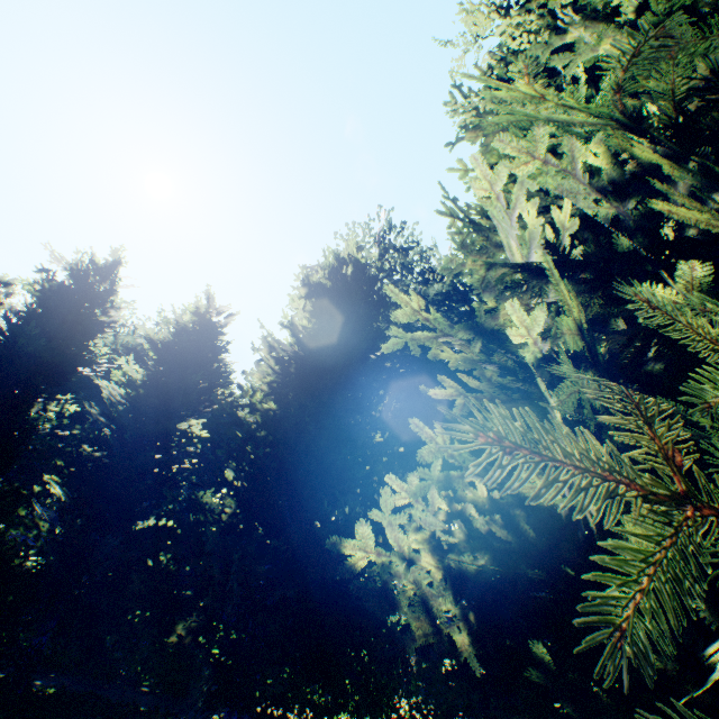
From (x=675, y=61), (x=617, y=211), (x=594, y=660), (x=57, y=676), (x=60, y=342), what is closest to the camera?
(x=675, y=61)

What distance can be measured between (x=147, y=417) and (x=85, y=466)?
2386mm

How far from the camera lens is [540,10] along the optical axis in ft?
30.4

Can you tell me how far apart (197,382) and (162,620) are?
680 cm

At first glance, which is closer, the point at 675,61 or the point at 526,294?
the point at 675,61

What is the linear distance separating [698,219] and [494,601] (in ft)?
16.1

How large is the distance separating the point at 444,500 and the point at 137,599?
7.39m

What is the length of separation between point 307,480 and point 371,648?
4070 millimetres

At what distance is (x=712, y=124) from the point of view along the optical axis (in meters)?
2.59

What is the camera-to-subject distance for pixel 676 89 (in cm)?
259

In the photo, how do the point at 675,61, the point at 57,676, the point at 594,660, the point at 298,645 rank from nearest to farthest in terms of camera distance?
the point at 675,61, the point at 594,660, the point at 298,645, the point at 57,676

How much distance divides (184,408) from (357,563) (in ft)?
31.0

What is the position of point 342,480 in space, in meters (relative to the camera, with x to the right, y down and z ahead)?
(-0.47, 3.27, 9.73)

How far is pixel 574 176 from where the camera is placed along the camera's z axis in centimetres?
337

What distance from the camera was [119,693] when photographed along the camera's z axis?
942 cm

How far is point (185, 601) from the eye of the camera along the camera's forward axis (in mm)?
7812

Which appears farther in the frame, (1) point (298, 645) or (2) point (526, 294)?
(1) point (298, 645)

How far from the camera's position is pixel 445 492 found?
14.8ft

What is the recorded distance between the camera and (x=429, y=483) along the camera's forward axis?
4.53 m

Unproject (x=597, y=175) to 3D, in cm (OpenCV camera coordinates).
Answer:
(371, -287, 561)

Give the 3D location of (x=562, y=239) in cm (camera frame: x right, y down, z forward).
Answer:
(293, -173, 519)

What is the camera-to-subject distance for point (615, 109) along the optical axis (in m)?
2.77
